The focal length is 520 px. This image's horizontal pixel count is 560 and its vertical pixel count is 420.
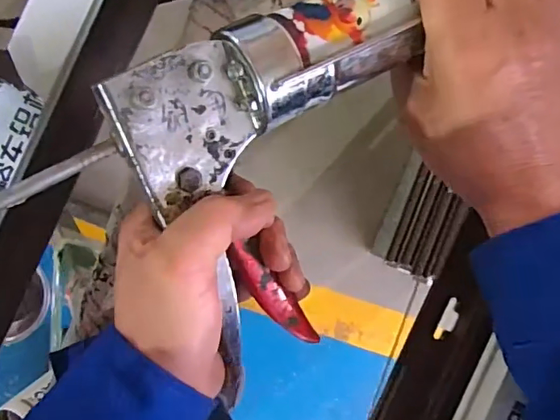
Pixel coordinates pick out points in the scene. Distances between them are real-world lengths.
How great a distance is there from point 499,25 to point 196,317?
189 mm

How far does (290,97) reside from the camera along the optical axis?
245 millimetres

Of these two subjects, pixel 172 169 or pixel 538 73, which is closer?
pixel 172 169

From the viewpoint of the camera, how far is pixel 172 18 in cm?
32.1

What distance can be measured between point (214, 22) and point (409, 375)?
26.0 centimetres

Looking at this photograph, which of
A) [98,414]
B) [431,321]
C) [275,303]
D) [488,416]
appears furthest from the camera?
[431,321]

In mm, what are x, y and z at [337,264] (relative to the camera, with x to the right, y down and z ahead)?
(122, 121, 1218)

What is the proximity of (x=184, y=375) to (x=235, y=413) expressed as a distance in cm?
95.5

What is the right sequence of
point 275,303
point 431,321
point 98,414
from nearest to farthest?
1. point 98,414
2. point 275,303
3. point 431,321

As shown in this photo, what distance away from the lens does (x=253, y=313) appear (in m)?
1.168

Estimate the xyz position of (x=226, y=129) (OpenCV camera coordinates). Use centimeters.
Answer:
(-2.6, -3.9, 24.7)

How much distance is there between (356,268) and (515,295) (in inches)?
36.94

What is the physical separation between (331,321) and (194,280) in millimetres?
1025

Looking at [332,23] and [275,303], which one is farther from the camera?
[275,303]

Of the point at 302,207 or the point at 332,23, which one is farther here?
the point at 302,207

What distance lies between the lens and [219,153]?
0.814ft

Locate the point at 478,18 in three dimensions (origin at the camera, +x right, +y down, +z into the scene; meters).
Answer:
(0.088, -0.088, 0.254)

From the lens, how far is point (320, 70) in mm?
249

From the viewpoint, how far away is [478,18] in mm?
254

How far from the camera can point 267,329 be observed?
1176 millimetres

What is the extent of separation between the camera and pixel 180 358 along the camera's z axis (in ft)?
0.737

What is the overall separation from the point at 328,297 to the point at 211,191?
3.258 feet

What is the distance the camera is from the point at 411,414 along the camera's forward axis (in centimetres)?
35.8
